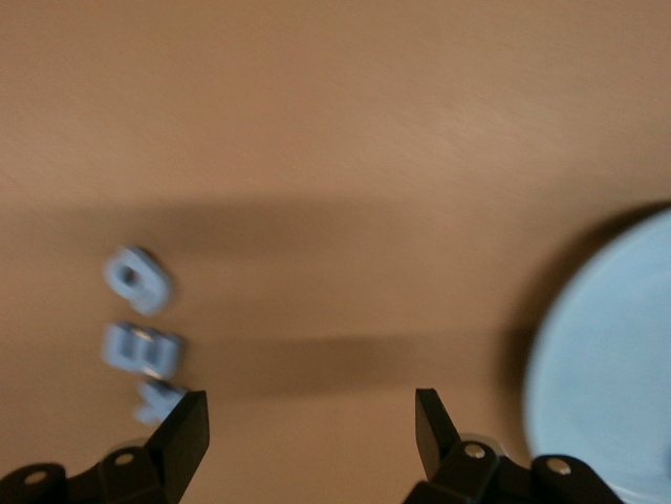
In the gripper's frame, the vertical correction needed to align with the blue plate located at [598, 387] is 2.0 cm down.
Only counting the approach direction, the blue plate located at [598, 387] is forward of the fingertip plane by 5.3 cm.
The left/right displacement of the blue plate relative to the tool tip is 15.4 cm to the right.
